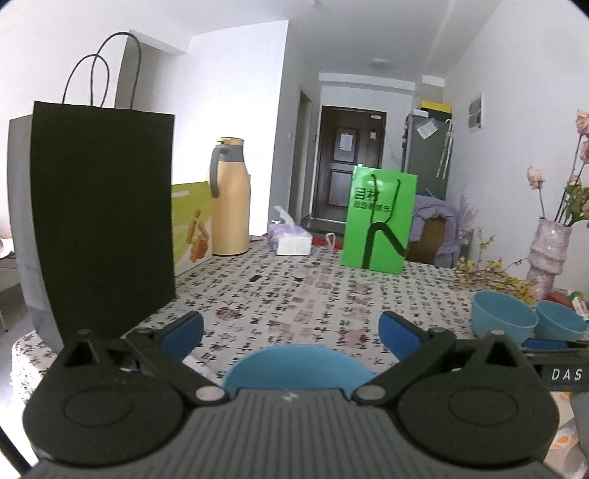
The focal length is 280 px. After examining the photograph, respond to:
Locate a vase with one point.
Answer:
(548, 254)

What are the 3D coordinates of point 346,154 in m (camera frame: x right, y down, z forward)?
(1.075, -1.775, 5.095)

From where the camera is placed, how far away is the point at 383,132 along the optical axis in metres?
4.786

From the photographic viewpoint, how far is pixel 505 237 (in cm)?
147.0

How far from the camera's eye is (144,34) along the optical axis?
2.162 metres

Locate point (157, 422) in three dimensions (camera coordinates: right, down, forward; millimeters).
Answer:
(-28, 37, 44)

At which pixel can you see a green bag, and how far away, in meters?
(379, 220), 0.741 meters

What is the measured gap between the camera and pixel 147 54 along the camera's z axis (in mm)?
3066

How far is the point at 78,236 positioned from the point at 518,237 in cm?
198.8

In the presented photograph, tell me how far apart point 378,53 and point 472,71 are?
1.590 m

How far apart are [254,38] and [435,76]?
2.681m

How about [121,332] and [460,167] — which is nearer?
[121,332]

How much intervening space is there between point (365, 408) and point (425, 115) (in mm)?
3683

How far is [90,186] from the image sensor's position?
11.03 inches

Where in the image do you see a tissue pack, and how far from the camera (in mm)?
[289, 240], 818 mm

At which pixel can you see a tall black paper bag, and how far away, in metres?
[99,220], 0.305 metres

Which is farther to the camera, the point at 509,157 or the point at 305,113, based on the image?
the point at 305,113

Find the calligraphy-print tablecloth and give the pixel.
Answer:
(294, 294)

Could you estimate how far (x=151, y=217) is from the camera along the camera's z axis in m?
0.414

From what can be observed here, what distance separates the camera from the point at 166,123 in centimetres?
40.1

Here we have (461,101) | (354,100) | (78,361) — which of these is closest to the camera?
(78,361)

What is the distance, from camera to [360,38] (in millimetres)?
2732

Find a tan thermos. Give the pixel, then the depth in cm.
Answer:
[230, 199], 73.2 cm
